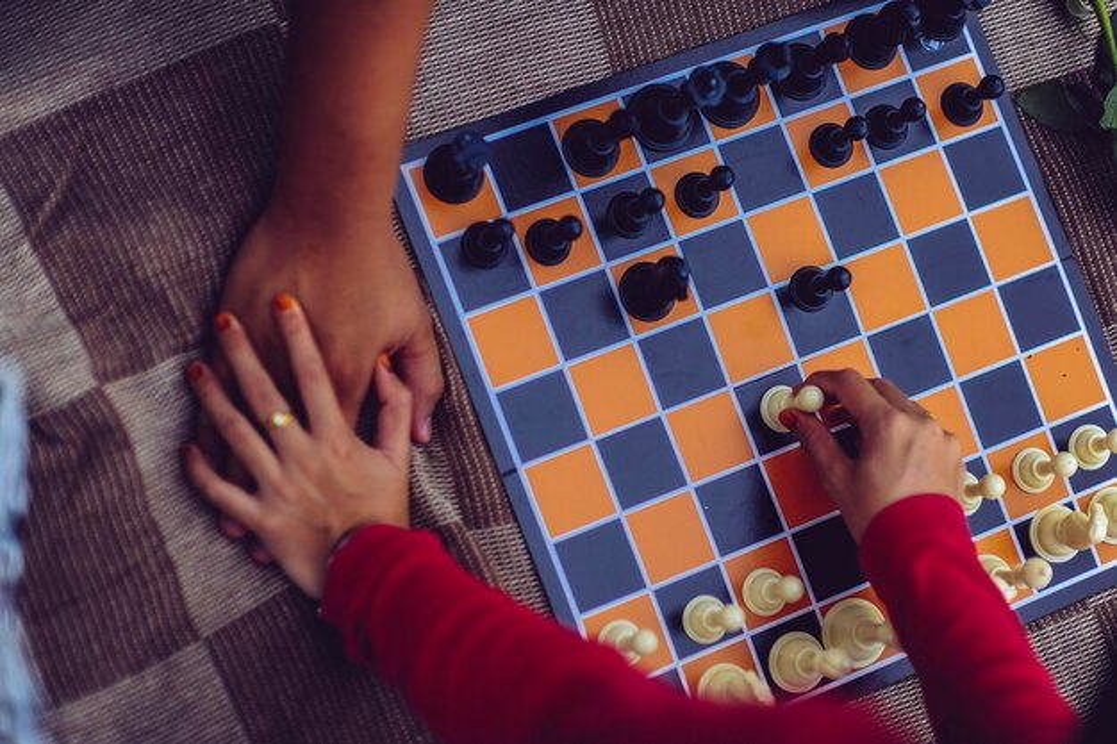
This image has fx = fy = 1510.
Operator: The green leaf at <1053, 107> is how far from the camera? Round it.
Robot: Approximately 1.06 metres
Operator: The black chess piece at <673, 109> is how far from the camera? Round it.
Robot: Approximately 0.98 metres
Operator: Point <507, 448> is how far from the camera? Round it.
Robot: Approximately 0.98 metres
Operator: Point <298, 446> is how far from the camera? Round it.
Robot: Approximately 0.91 metres
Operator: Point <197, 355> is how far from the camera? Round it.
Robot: Approximately 0.92 metres
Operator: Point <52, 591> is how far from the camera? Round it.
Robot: Approximately 0.87 metres
